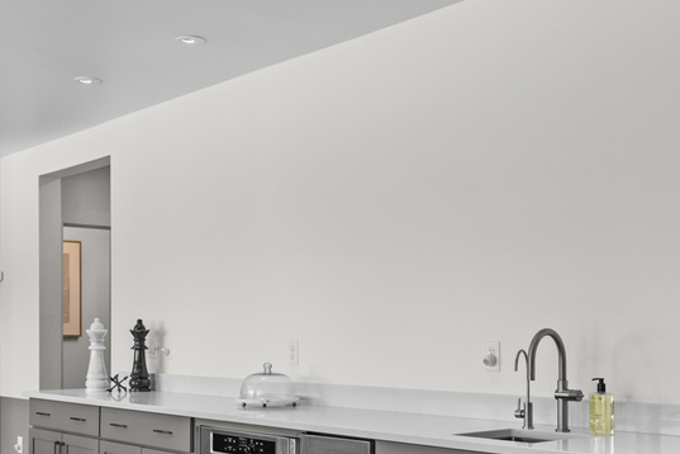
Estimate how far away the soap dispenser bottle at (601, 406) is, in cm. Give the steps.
Edges: (601, 377), (601, 436)
Actual size ≈ 19.1 cm
Size in the image = 436 - 377 = 59 px
Focal length ≈ 920 px
Depth = focal length × actual size / size in the image = 920 × 19.1 / 59 = 297.8 cm
